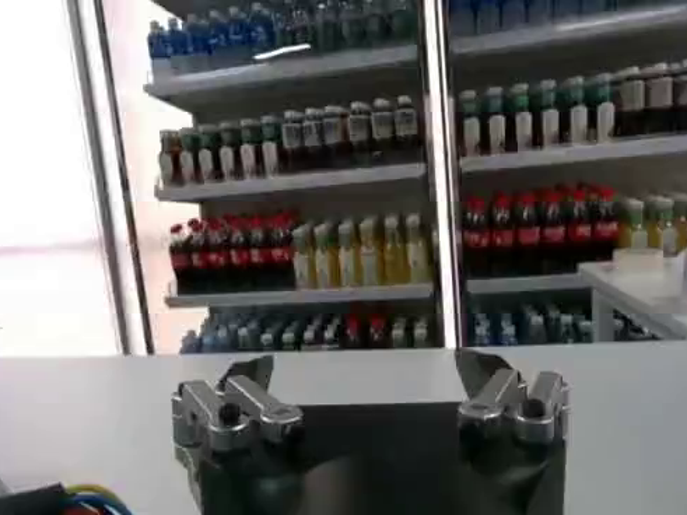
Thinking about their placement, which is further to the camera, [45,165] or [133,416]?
[45,165]

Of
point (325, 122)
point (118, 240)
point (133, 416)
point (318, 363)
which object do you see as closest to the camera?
point (133, 416)

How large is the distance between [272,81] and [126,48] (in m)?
1.02

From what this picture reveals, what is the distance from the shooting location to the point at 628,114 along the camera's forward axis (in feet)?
4.13

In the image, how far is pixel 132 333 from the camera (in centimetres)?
230.8

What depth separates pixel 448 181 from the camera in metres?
1.22

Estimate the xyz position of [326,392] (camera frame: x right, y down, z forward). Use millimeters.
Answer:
(-20, 162, 554)

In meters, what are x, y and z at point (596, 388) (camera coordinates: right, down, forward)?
(0.277, 0.143, 0.493)

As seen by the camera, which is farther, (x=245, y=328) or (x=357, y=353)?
(x=245, y=328)

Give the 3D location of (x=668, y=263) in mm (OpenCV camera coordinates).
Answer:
(726, 14, 1008)

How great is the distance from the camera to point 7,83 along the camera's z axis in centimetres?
225.2

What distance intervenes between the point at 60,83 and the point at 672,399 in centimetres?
258.7

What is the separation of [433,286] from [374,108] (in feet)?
1.86

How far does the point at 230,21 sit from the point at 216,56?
0.11m

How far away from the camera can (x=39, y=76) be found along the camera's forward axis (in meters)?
2.21

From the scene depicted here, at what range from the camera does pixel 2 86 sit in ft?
7.42

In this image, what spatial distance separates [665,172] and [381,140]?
3.156ft

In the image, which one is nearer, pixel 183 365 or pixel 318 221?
pixel 183 365

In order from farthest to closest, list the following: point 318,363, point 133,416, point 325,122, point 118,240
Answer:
point 118,240 → point 325,122 → point 318,363 → point 133,416

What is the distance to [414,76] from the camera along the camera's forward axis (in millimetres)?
1504

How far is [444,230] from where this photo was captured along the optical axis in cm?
125.0

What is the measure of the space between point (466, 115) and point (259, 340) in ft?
3.14

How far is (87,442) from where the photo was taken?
48.7 centimetres
